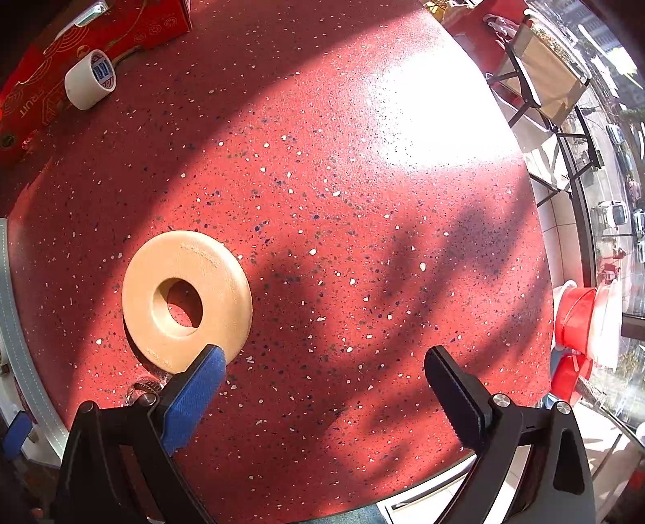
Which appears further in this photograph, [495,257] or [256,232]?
[495,257]

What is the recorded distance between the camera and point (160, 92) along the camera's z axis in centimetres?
13.0

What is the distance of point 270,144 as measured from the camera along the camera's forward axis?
142 millimetres

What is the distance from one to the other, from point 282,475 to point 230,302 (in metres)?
0.145

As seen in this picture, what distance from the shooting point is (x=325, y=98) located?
0.146 meters

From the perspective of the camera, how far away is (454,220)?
0.157 metres

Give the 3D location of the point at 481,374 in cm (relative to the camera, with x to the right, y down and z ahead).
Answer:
(13.0, 9.0, 15.9)

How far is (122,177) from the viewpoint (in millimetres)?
127

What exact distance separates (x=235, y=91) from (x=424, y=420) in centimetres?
27.9

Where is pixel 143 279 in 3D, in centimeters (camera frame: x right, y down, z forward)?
(-10.1, 0.8, 11.5)

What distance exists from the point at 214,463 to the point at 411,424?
0.513 ft

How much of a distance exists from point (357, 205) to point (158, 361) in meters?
0.152

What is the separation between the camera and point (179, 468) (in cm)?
12.7

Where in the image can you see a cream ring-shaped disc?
(185,301)

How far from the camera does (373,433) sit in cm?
14.8

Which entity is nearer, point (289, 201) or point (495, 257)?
point (289, 201)

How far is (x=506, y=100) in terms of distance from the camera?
0.181m
